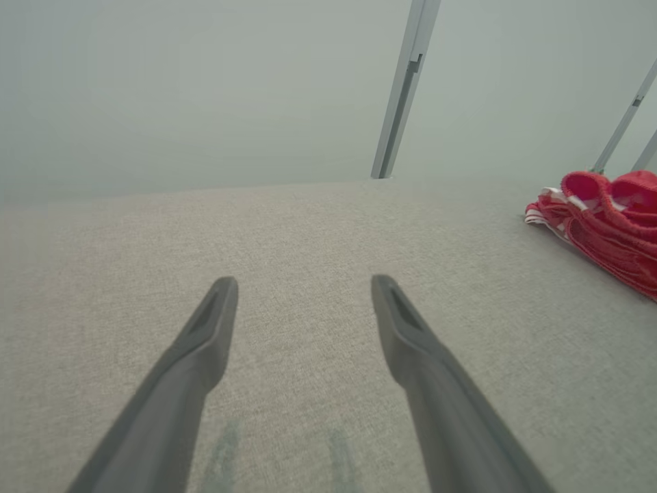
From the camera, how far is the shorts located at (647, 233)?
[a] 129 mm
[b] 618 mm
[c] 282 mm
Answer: c
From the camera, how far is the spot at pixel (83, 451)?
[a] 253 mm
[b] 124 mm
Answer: b
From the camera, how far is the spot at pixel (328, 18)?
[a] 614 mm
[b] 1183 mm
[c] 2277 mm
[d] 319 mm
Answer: a
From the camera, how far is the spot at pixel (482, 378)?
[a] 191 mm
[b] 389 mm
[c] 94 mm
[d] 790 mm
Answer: a
